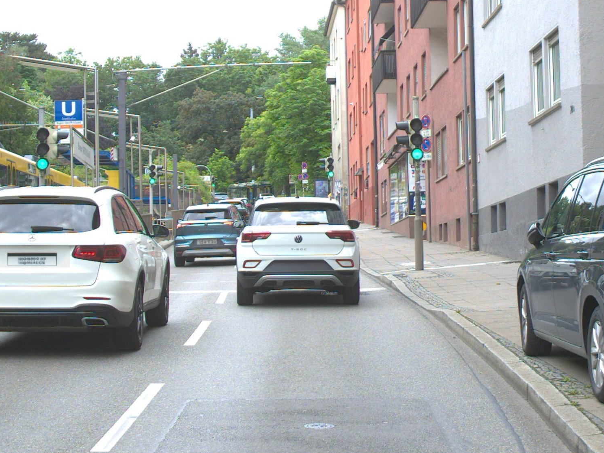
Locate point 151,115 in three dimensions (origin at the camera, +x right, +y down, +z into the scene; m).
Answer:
(-5.27, -3.84, 48.61)

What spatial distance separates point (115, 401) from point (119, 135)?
3158 cm

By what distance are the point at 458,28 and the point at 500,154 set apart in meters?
10.7

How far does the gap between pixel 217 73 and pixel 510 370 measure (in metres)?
31.5

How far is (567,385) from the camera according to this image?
10435 millimetres

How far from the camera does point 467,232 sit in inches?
1413

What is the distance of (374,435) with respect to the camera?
9.20 m

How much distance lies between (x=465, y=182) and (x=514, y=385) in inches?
978

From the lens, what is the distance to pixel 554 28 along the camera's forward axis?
24718 mm

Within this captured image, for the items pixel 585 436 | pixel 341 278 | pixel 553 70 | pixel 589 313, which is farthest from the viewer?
pixel 553 70

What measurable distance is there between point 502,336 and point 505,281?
28.3 feet

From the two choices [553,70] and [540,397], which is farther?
[553,70]

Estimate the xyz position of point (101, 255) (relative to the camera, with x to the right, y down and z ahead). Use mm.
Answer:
(-1801, 259, 12521)

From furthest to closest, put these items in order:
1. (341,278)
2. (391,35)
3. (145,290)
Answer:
(391,35), (341,278), (145,290)

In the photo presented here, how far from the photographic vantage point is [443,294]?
21297mm

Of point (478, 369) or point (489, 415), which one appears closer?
point (489, 415)

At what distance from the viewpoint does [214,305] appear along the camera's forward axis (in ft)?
67.3

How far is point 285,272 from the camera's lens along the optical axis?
18790 millimetres

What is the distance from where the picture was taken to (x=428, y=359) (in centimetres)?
1346

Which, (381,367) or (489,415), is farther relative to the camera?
(381,367)

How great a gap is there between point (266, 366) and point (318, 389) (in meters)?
1.46

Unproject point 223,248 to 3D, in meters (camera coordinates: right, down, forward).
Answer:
(-1.91, 0.53, 33.90)

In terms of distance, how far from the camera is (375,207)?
66192 mm
